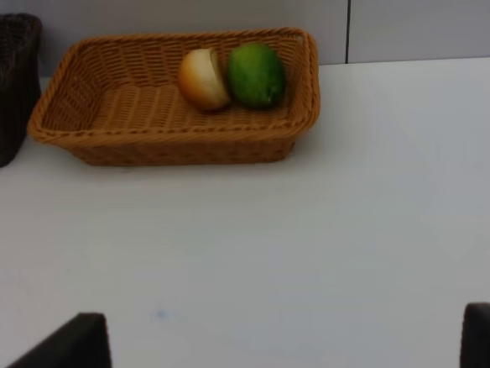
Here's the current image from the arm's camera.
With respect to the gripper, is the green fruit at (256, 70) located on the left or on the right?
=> left
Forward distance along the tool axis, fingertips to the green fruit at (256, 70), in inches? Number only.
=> 17.2
